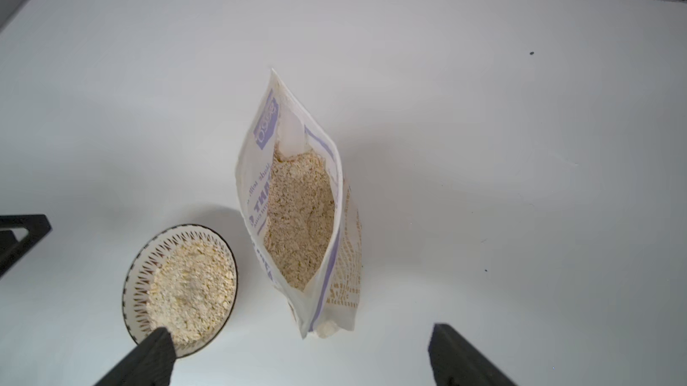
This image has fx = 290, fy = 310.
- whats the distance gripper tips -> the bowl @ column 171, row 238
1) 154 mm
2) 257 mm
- 2
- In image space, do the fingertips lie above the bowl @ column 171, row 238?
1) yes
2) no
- 2
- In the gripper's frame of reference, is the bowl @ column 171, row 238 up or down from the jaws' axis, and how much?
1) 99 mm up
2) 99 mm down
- 2
